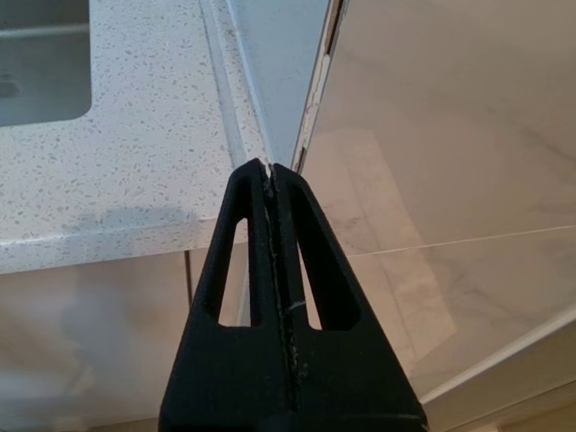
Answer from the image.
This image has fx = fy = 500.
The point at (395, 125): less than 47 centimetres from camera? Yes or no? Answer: Yes
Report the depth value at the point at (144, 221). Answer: 31.3 centimetres
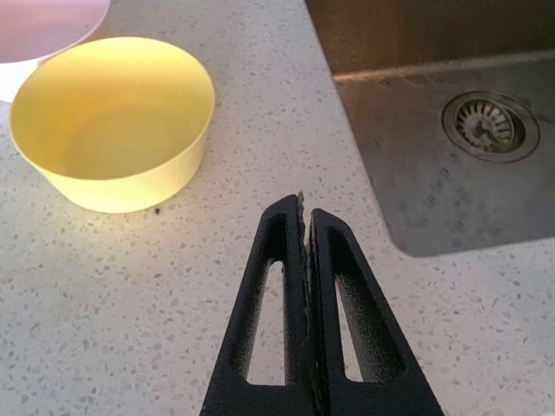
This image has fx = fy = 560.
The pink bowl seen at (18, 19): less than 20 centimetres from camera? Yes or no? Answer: No
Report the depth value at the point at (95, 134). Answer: 36.2 centimetres
